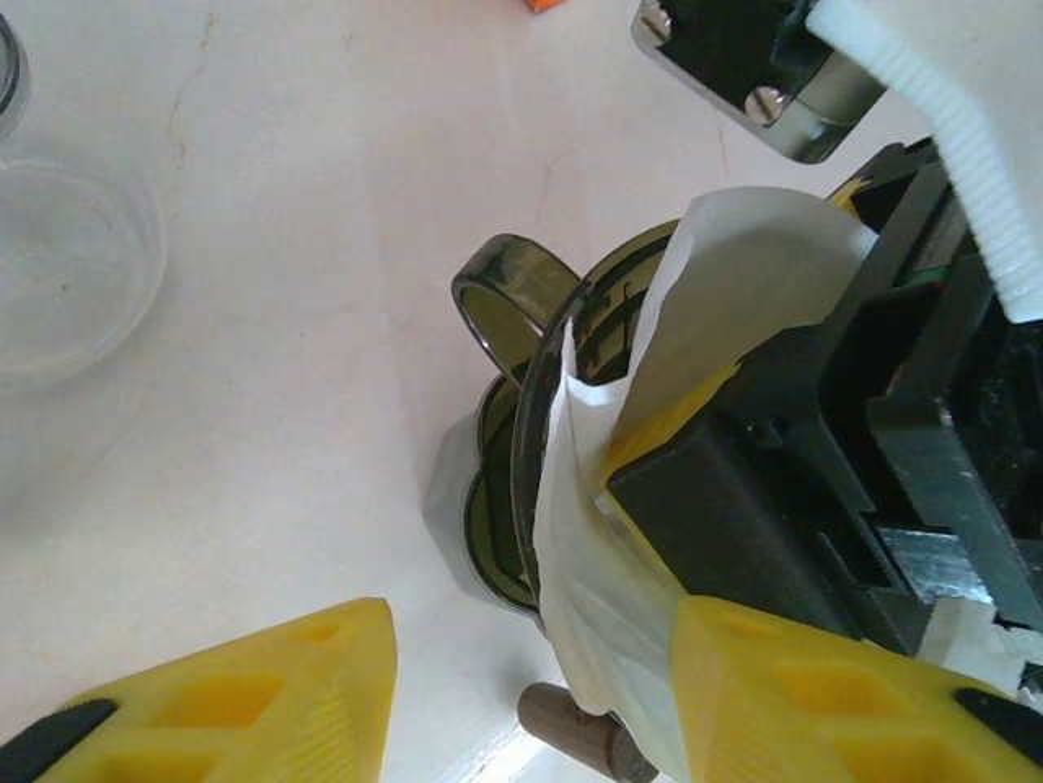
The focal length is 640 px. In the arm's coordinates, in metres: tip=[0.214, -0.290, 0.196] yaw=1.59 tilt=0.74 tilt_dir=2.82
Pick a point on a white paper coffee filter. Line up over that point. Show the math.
White paper coffee filter: pixel (652, 406)
Spot straight below the gripper: (406, 580)
Offset right in the image ≈ 0.031 m
Offset up in the image ≈ 0.039 m
Image right, in the arm's axes = (cos(yaw), sin(yaw)) = (cos(1.59), sin(1.59)) = (-0.019, 1.000)
Image up, in the arm's axes = (-sin(yaw), cos(yaw)) = (-1.000, -0.019)
Move = offset right × image right + offset up × image up = 0.031 × (-0.019, 1.000) + 0.039 × (-1.000, -0.019) = (-0.040, 0.030) m
Target = tip + move = (0.214, -0.290) + (-0.040, 0.030) = (0.174, -0.260) m
Distance to move = √((-0.040)² + 0.030²) = 0.050 m
Lined up before the move (within 0.02 m)? 0.050 ≥ 0.02, so no
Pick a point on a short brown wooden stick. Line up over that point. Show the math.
Short brown wooden stick: pixel (569, 736)
Spot straight below the gripper: (406, 580)
Offset right in the image ≈ 0.050 m
Offset up in the image ≈ -0.049 m
Image right, in the arm's axes = (cos(yaw), sin(yaw)) = (cos(1.59), sin(1.59)) = (-0.019, 1.000)
Image up, in the arm's axes = (-sin(yaw), cos(yaw)) = (-1.000, -0.019)
Move = offset right × image right + offset up × image up = 0.050 × (-0.019, 1.000) + (-0.049) × (-1.000, -0.019) = (0.048, 0.051) m
Target = tip + move = (0.214, -0.290) + (0.048, 0.051) = (0.262, -0.239) m
Distance to move = √(0.048² + 0.051²) = 0.070 m
Lined up before the move (within 0.02 m)? 0.070 ≥ 0.02, so no
